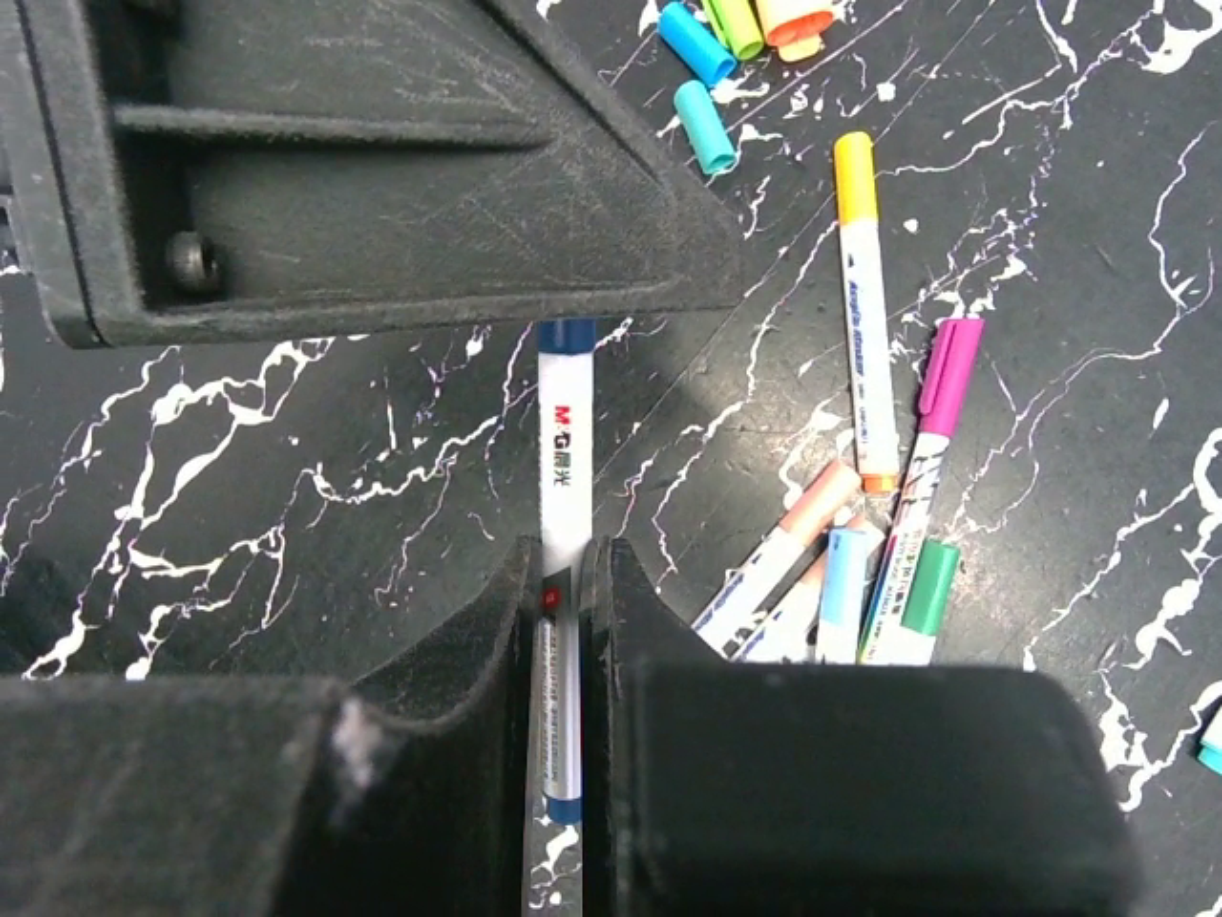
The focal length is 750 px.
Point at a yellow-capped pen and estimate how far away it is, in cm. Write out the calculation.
Position in the image: (854, 151)
Opposite edges: (853, 134), (880, 490)
Span in pixels = sqrt((880 - 853)**2 + (490 - 134)**2) = 357 px
Physical span ~ 12.1 cm
Depth = focal length * physical span / span in pixels = 750 * 12.1 / 357 = 25.4 cm
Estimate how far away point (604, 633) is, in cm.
9.4
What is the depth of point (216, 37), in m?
0.088
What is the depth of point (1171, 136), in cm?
24.6
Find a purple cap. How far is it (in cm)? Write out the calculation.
Position in the image: (948, 373)
Opposite edges: (932, 431), (963, 319)
Span in pixels = sqrt((963 - 932)**2 + (431 - 319)**2) = 116 px
Physical span ~ 3.8 cm
Depth = focal length * physical span / span in pixels = 750 * 3.8 / 116 = 24.6 cm
